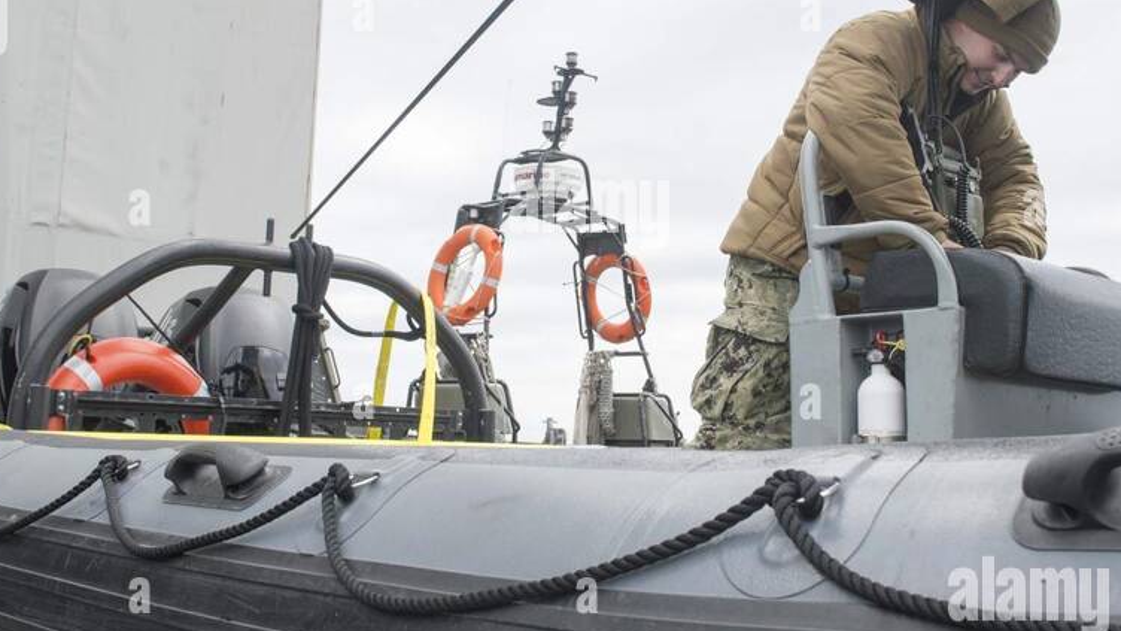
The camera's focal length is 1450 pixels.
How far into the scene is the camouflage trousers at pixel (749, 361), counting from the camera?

2.640 m

